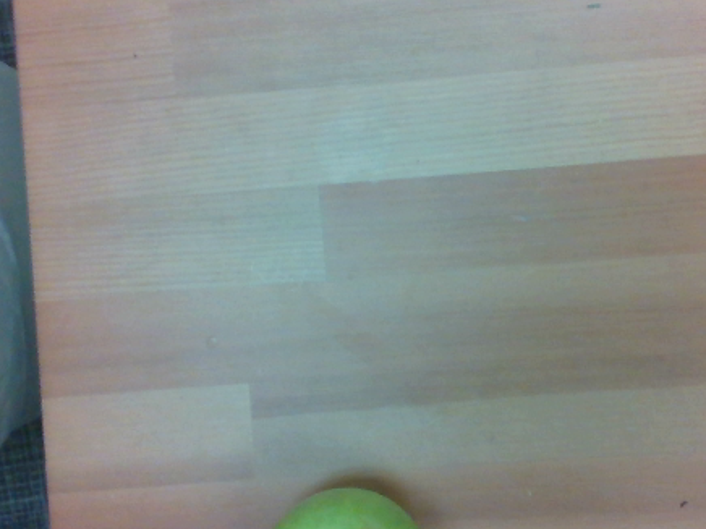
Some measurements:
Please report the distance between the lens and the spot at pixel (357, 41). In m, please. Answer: Around 0.444 metres.
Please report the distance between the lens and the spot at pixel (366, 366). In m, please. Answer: Around 0.442 metres.
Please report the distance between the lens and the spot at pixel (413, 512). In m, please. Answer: Around 0.440 metres.
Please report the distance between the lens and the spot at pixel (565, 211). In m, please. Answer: Around 0.436 metres.
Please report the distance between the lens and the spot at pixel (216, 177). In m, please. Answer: Around 0.449 metres.
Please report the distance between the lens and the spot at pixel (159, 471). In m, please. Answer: Around 0.450 metres.
